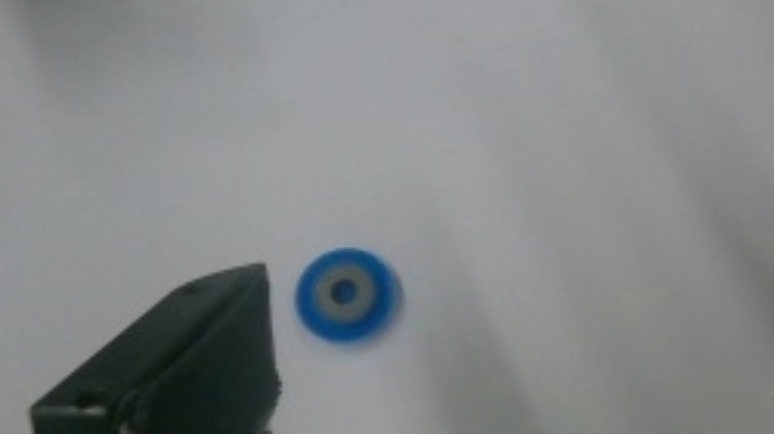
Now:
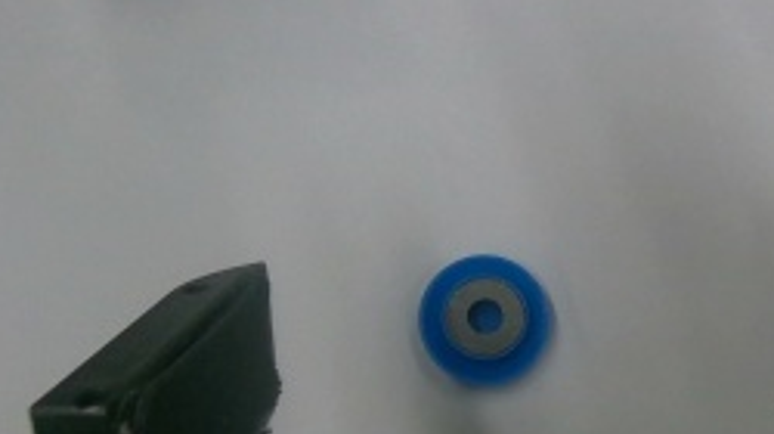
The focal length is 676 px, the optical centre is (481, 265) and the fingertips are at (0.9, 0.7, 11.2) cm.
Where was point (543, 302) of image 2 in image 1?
[389, 278]
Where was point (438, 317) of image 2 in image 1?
[308, 297]
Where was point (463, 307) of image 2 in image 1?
[328, 287]
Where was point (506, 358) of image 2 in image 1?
[360, 322]
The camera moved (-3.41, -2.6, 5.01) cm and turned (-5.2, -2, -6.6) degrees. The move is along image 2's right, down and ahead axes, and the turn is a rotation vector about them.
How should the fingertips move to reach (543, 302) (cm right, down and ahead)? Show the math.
In image 1: (389, 278)
Lens distortion: small
Without the rotation = (389, 278) rotated by (5.2, 2, 6.6) degrees = (415, 207)
Parallax in x = 415 − 543 = -128 px
Pixels from centre = 415 − 481 = -66 px
Depth = (focal length × move right − pixels from centre × move ahead) ÷ parallax = (676 × (-3.41) − (-66) × 5.01) ÷ (-128) = (-2305.16 − (-330.66)) ÷ (-128) = -1974.5 ÷ (-128) = 15.4 cm
Right of the camera = (x − centre x) × depth ÷ focal length = (543 − 481) × 15.4 ÷ 676 = 1.4 cm
Down from the camera = (y − centre y) × depth ÷ focal length = (302 − 265) × 15.4 ÷ 676 = 0.8 cm
Offset = (right, down, depth) − fingertips = (1.4, 0.8, 15.4) − (0.9, 0.7, 11.2) = (0.5, 0.1, 4.2) cm
Between the fingers? no
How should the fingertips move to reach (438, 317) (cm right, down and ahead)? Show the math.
In image 1: (308, 297)
Lens distortion: small
Without the rotation = (308, 297) rotated by (5.2, 2, 6.6) degrees = (334, 217)
Parallax in x = 334 − 438 = -104 px
Pixels from centre = 334 − 481 = -147 px
Depth = (focal length × move right − pixels from centre × move ahead) ÷ parallax = (676 × (-3.41) − (-147) × 5.01) ÷ (-104) = (-2305.16 − (-736.47)) ÷ (-104) = -1568.69 ÷ (-104) = 15.1 cm
Right of the camera = (x − centre x) × depth ÷ focal length = (438 − 481) × 15.1 ÷ 676 = -1.0 cm
Down from the camera = (y − centre y) × depth ÷ focal length = (317 − 265) × 15.1 ÷ 676 = 1.2 cm
Offset = (right, down, depth) − fingertips = (-1.0, 1.2, 15.1) − (0.9, 0.7, 11.2) = (-1.9, 0.5, 3.9) cm
Between the fingers? no
